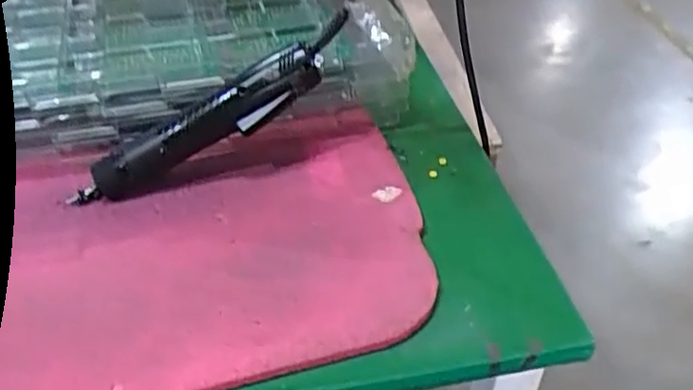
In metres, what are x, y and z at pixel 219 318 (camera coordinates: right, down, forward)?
(-0.085, 0.083, 0.459)

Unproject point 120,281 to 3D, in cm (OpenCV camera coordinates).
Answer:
(-15.9, 6.1, 48.2)

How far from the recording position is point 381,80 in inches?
24.09

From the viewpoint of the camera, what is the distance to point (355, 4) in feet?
1.792

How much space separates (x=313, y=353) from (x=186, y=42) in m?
0.346

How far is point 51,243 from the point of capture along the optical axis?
51.8 cm

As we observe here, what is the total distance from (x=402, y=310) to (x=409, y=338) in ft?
0.064

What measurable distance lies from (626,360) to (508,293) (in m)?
1.190

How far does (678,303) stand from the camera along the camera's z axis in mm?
1540

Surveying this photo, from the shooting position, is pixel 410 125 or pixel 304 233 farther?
pixel 410 125

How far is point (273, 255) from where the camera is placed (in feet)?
1.659

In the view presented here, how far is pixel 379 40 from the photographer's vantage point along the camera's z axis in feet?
1.786

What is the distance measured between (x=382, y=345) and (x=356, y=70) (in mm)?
268

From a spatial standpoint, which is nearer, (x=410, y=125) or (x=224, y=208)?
(x=224, y=208)

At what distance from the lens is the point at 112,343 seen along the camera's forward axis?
17.48 inches

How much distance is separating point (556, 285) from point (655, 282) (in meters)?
1.218

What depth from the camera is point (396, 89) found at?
61.7 cm

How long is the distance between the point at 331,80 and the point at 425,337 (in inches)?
10.52

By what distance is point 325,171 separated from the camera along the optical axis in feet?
1.904

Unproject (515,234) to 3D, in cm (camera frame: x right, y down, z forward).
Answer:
(13.4, 3.1, 54.2)

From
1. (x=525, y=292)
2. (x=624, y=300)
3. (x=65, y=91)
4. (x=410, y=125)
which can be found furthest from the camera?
(x=624, y=300)

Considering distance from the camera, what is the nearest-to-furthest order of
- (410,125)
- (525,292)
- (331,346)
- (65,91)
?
(331,346), (525,292), (65,91), (410,125)

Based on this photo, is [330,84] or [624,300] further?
[624,300]
